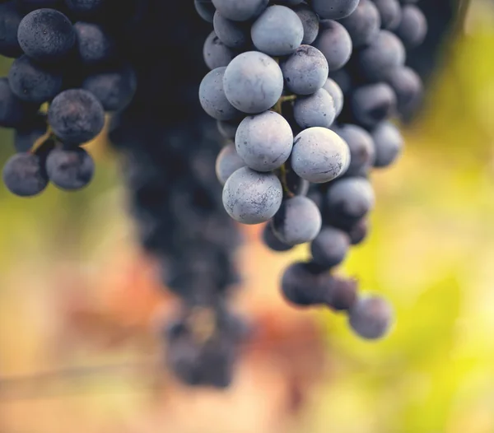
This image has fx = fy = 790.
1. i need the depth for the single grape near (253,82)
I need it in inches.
~7.4 inches.
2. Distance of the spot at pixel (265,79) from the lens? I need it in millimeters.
~188 millimeters.
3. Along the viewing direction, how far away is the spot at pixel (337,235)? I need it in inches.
~9.4 inches.
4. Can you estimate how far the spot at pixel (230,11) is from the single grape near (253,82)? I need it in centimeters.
~1.8 centimeters.
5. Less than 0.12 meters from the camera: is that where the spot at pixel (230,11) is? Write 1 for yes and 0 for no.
0
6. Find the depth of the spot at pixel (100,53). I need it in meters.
~0.219 meters.
